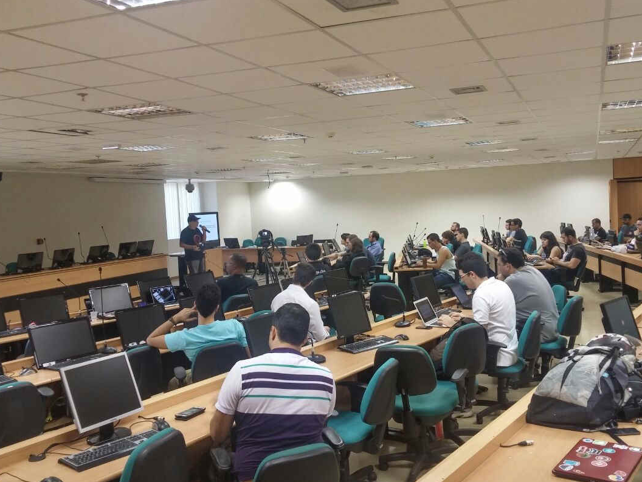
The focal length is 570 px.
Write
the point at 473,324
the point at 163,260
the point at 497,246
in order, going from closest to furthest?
the point at 473,324 → the point at 497,246 → the point at 163,260

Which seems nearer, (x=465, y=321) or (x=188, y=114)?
(x=465, y=321)

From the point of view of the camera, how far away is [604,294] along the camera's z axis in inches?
415

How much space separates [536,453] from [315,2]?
2320mm

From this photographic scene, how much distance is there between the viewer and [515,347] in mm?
4522

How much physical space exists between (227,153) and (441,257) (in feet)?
13.4

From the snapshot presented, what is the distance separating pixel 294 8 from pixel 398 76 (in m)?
1.87

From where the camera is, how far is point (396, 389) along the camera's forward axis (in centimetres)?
363

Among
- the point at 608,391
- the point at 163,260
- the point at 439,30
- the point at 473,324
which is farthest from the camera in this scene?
the point at 163,260

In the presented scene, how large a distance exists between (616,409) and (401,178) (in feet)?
52.1

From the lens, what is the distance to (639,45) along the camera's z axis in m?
4.09

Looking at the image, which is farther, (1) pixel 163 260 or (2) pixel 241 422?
(1) pixel 163 260

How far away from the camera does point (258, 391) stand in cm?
254

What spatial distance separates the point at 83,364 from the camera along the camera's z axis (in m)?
2.90

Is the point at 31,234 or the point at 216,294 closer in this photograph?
the point at 216,294

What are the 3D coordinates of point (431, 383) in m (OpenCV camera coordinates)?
(0.70, 0.90, 3.60)

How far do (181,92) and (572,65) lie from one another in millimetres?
3189

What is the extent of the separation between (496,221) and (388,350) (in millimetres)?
14416

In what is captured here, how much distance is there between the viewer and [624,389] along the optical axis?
2.61 meters

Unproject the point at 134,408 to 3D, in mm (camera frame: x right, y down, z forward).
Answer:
(-966, 867, 3002)

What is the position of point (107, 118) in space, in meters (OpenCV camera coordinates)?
(-2.22, -1.28, 6.05)

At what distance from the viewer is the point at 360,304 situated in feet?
15.9

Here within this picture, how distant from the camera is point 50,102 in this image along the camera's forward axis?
16.9 feet
